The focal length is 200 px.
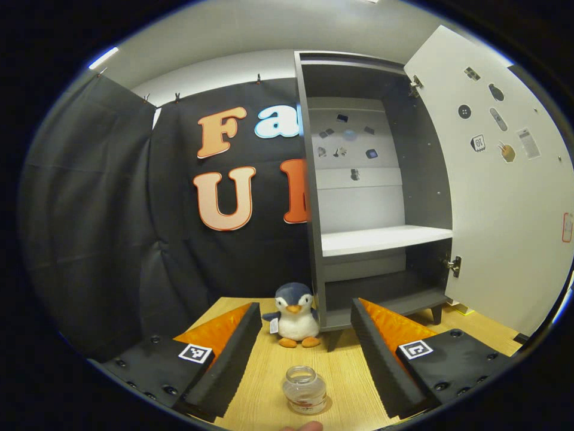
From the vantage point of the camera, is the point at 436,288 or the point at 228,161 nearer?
the point at 436,288

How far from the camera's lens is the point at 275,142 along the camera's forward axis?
33.26 inches

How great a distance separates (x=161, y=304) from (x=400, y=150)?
129.2cm

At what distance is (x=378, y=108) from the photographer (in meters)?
0.602

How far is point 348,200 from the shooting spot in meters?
0.636

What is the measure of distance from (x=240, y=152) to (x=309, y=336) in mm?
890

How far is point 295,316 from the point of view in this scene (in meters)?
0.475

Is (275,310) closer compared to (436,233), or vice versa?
(436,233)

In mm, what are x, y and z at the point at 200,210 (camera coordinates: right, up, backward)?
(-422, 29, -870)

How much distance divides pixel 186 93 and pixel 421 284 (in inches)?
65.44

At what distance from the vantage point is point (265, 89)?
0.856 meters

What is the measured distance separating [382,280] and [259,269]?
531 mm

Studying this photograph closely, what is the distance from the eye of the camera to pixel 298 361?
38.5cm

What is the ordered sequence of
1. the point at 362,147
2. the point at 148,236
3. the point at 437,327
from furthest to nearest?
the point at 148,236
the point at 362,147
the point at 437,327

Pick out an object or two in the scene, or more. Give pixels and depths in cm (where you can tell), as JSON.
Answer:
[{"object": "cabinet", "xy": [311, 197], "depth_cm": 35.9}, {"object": "bottle", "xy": [305, 389]}, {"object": "plush penguin", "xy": [295, 314], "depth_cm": 47.0}]

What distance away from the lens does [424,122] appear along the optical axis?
1.276ft

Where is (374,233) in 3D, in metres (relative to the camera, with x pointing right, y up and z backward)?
(0.244, -0.058, -0.501)

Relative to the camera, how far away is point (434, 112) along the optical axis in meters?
0.323
